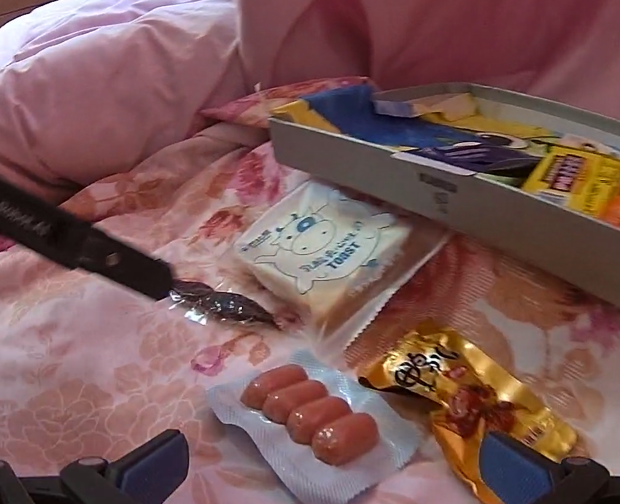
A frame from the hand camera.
| nearer to lens (the surface at x=558, y=289 / the surface at x=294, y=206) | the surface at x=558, y=289 |
| deeper object, the surface at x=22, y=75 vs the surface at x=381, y=10 | the surface at x=381, y=10 |
| camera-to-surface at x=341, y=3 distance | 45.2 cm |
